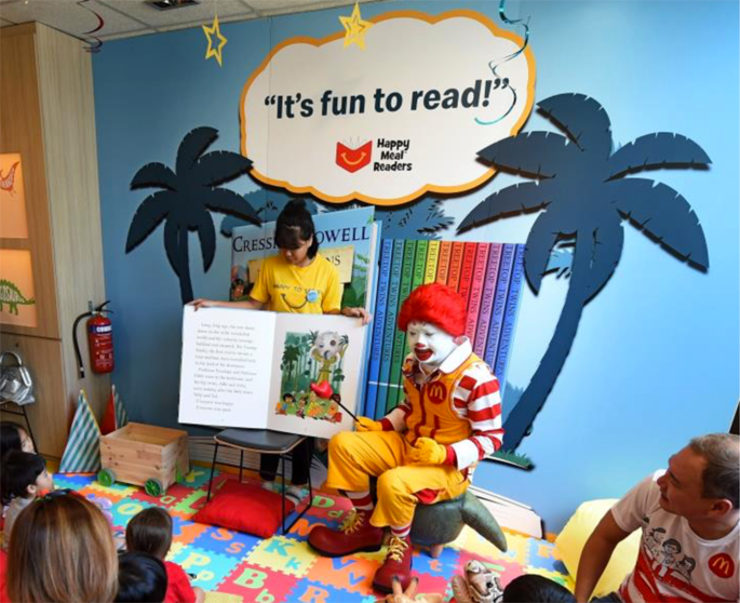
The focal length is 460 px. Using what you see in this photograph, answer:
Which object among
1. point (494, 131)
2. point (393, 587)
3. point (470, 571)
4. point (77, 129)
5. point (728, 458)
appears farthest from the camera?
point (77, 129)

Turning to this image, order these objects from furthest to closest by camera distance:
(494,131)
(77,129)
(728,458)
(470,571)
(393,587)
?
(77,129) → (494,131) → (393,587) → (470,571) → (728,458)

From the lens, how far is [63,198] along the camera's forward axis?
9.19ft

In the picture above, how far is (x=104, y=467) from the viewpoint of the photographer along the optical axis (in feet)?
8.87

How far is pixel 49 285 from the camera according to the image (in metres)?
2.81

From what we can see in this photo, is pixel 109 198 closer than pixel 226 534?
No

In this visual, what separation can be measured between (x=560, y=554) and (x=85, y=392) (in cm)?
296

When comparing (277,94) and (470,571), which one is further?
(277,94)

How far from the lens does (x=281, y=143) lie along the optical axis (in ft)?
8.38

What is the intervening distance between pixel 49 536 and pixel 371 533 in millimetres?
1445

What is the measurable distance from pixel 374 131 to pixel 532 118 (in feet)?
2.53

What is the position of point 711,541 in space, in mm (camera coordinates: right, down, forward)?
(906, 638, 1216)

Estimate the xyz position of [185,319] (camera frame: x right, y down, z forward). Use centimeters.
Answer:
(-100, 10, 248)

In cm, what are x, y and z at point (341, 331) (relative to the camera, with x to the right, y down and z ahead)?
(-14, 15, 236)

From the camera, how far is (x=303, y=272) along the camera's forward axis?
2.46 meters

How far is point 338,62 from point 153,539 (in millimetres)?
2283

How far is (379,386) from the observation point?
8.23 ft

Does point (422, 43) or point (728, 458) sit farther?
point (422, 43)

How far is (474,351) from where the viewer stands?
7.68 feet

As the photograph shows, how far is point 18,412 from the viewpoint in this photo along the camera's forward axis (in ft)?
9.97

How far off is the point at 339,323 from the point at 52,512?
4.82 feet

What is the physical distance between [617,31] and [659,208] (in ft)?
2.56

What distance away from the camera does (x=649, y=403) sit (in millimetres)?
2125
